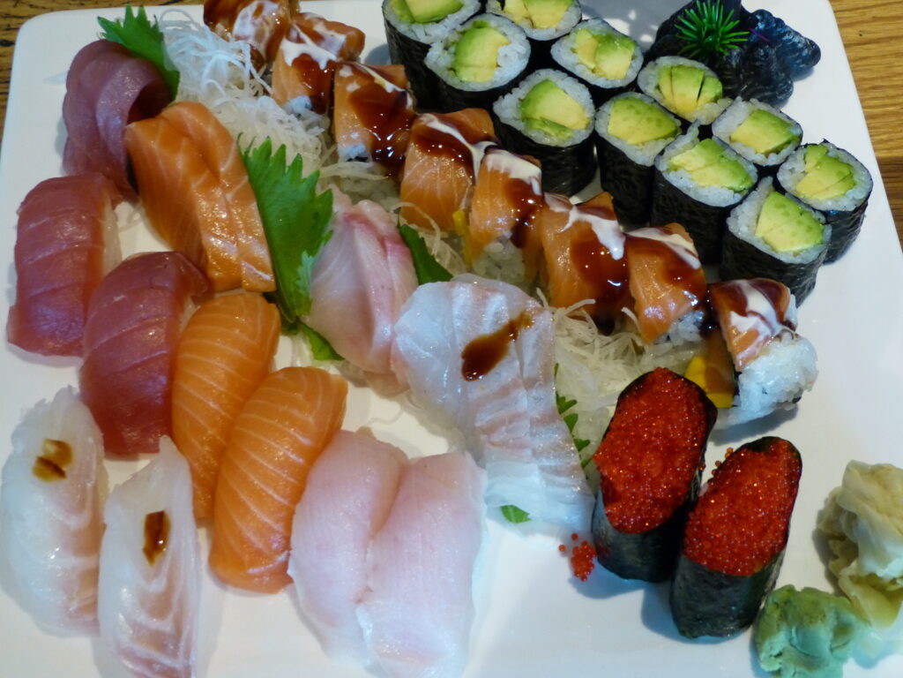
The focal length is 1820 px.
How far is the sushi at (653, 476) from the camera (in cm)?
48.7
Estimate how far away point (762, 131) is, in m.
0.555
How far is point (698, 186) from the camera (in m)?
0.534
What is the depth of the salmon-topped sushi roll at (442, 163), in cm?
55.6
